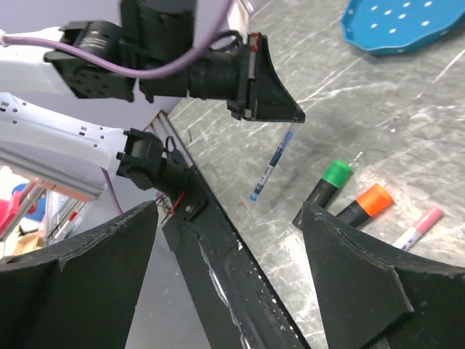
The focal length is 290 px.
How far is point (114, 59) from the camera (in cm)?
29.2
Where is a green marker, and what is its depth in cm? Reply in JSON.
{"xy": [338, 172], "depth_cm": 37.2}
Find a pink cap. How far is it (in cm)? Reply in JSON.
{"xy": [433, 214], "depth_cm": 29.3}
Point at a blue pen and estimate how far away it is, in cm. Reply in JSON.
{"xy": [291, 131], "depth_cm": 41.7}
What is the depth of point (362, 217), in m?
0.331
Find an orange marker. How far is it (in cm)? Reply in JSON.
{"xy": [375, 199], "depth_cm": 32.8}
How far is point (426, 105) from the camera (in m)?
0.353
